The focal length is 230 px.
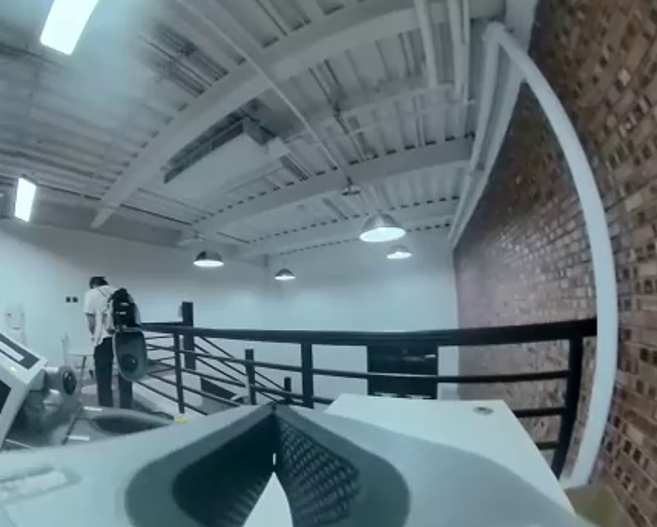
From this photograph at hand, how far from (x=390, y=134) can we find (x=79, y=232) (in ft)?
16.545

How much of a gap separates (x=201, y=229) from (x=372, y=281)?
431.0 centimetres

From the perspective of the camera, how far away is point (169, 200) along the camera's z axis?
3.251 m

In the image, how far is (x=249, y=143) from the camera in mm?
1998

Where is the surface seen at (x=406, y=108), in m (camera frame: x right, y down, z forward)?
(0.837, -1.570, 2.203)

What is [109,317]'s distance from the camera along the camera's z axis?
1.376 metres

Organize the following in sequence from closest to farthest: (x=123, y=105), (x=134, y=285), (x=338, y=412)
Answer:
1. (x=338, y=412)
2. (x=123, y=105)
3. (x=134, y=285)

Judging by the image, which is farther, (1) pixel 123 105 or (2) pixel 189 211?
(2) pixel 189 211

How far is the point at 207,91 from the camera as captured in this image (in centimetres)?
156.4

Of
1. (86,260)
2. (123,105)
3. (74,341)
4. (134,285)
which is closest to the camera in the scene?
(123,105)

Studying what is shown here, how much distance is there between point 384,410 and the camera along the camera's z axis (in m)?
0.698

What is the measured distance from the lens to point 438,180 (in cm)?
374.5

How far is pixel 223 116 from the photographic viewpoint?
1620 millimetres

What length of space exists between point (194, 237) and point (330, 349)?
4602 mm

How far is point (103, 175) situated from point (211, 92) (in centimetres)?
213.8

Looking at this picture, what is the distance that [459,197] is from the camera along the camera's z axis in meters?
4.359

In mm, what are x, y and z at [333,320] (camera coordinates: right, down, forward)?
(174, 1544, 6285)

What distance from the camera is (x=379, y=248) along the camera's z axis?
624.6 cm

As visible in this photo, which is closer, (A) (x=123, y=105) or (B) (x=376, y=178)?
(A) (x=123, y=105)

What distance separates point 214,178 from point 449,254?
18.011 feet

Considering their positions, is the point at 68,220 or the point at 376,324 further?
the point at 376,324

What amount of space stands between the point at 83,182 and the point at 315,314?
19.454 ft

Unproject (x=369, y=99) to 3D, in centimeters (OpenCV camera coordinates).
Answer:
(41.5, -146.8, 193.2)
